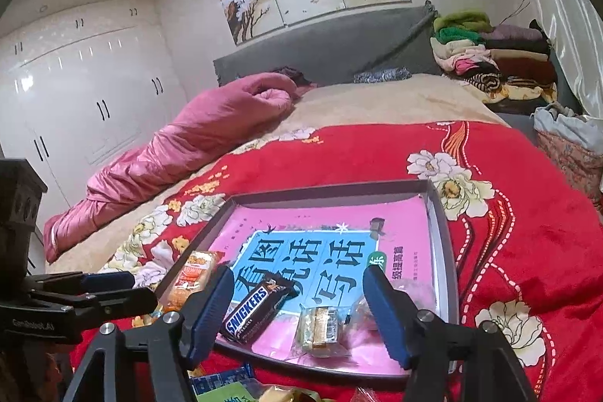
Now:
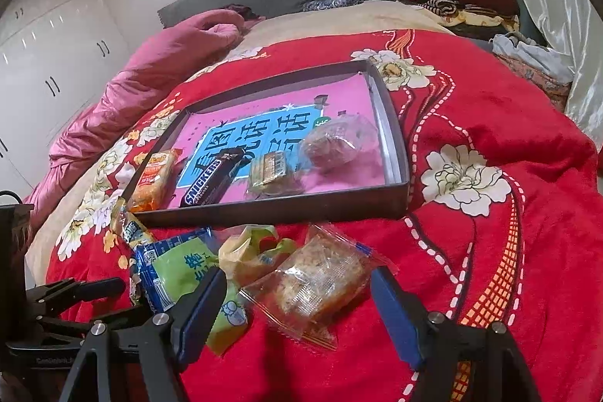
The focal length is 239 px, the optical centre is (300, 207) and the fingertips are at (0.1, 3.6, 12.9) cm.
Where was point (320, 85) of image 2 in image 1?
[377, 203]
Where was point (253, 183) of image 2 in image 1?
[301, 340]
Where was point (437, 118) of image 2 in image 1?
[494, 271]
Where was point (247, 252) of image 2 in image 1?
out of view
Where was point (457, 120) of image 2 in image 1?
[512, 272]
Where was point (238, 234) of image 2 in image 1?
[279, 386]
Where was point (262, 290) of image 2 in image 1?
out of view
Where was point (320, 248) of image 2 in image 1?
out of view
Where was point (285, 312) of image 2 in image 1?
out of view
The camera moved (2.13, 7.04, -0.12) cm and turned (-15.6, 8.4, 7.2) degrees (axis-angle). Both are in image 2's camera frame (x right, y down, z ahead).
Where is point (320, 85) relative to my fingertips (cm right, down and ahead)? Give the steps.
Match in image 1: (377, 203)
Lens distortion: too large to triangulate
Estimated depth ≈ 29.1 cm
Right of the camera ≈ 2.8 cm
Down from the camera ≈ -16.4 cm
Offset = (right, down, depth) - fingertips = (2.8, -16.4, 29.1) - (0.1, 3.6, 12.9) = (2.7, -20.0, 16.2) cm
Between the fingers? no
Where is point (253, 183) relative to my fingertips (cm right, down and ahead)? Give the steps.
Match in image 1: (301, 340)
Lens distortion: too large to triangulate
Estimated depth ≈ 17.3 cm
Right of the camera = (x - centre x) * depth / focal length = (253 - 300) * 17.3 / 239 = -3.4 cm
Down from the camera = (y - centre y) * depth / focal length = (183 - 207) * 17.3 / 239 = -1.7 cm
Offset = (right, down, depth) - fingertips = (-3.4, -1.7, 17.3) - (0.1, 3.6, 12.9) = (-3.5, -5.3, 4.4) cm
Between the fingers? no
